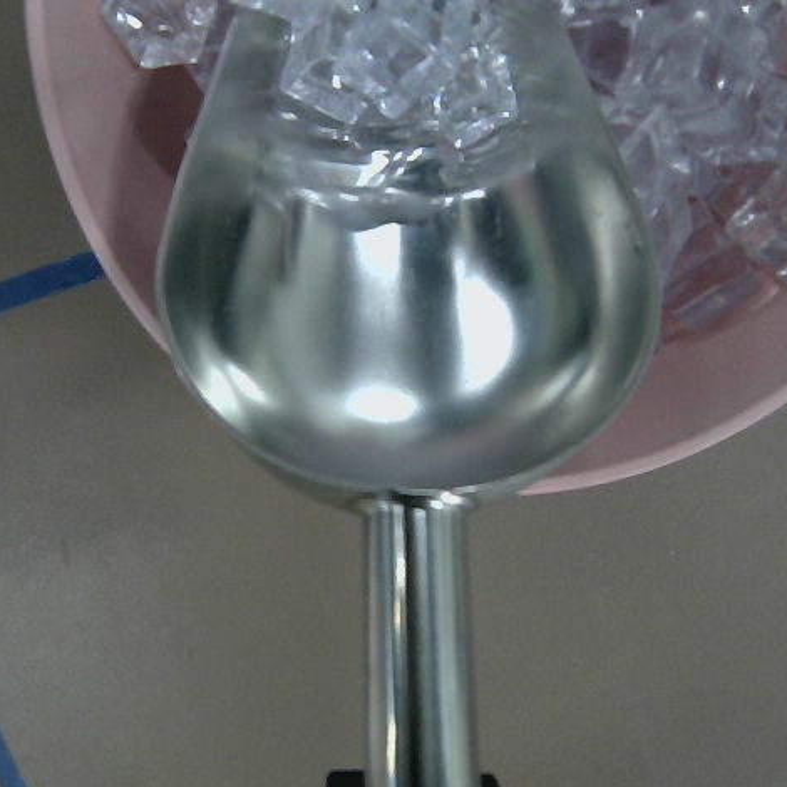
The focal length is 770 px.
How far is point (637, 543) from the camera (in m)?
0.276
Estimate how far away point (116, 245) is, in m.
0.179
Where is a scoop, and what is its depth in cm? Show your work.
Position in the image: (414, 335)
Endpoints: (212, 412), (629, 396)
Apparent size = √((629 − 212)² + (412 − 396)²) = 417 px
Real size ≈ 7.8 cm
Distance from the camera = focal length × real size / apparent size = 770 × 7.8 / 417 = 14.4 cm
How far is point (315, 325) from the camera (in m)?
0.141
